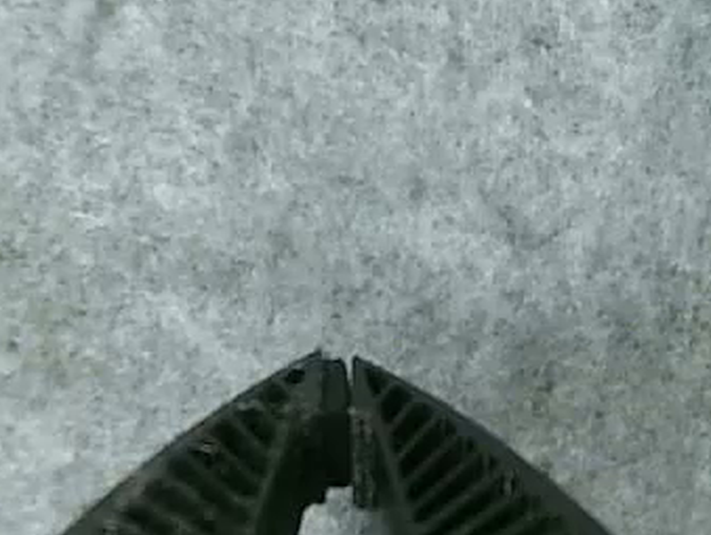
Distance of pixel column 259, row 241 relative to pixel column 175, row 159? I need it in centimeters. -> 1.7cm.
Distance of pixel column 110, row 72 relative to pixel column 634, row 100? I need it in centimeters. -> 7.7cm.
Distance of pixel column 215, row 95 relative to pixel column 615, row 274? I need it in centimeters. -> 6.4cm.
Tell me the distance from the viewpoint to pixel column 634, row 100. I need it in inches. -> 5.5in.
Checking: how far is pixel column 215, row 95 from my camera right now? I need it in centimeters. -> 13.9cm.
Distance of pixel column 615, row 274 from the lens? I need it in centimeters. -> 14.0cm.
